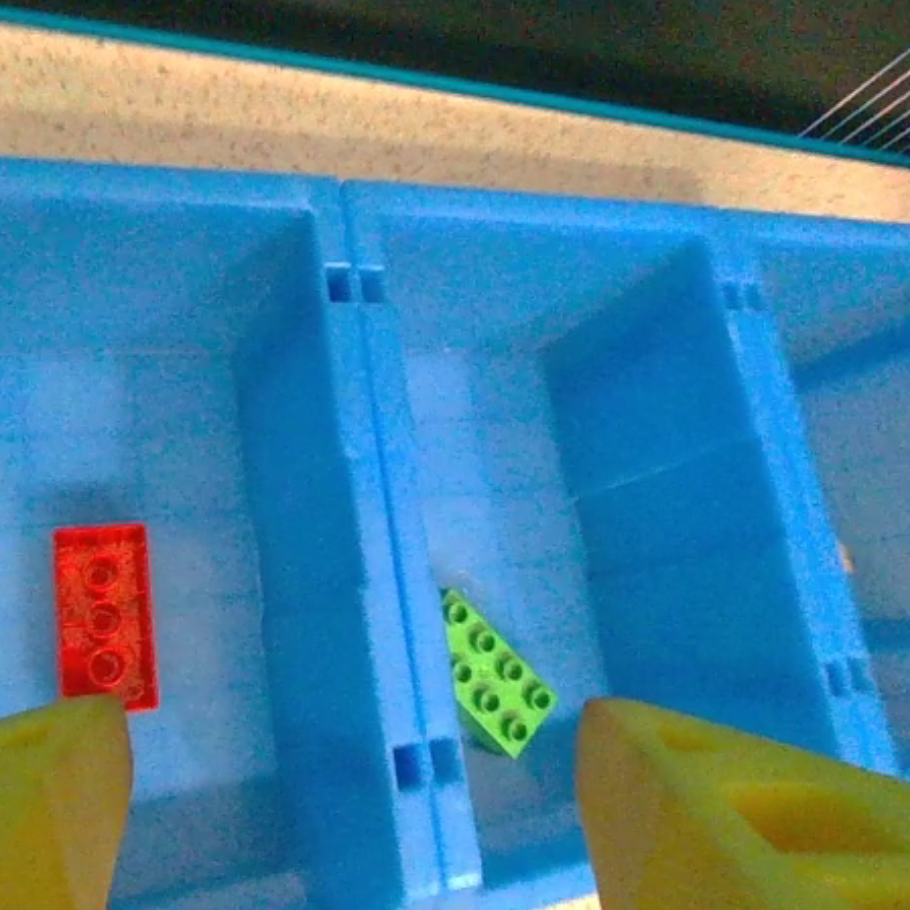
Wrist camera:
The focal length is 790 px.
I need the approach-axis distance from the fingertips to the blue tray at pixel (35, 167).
15.8 centimetres

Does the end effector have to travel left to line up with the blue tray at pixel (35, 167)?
Yep

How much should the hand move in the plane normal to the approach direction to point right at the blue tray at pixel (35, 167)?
Left 8.7 centimetres / up 4.4 centimetres

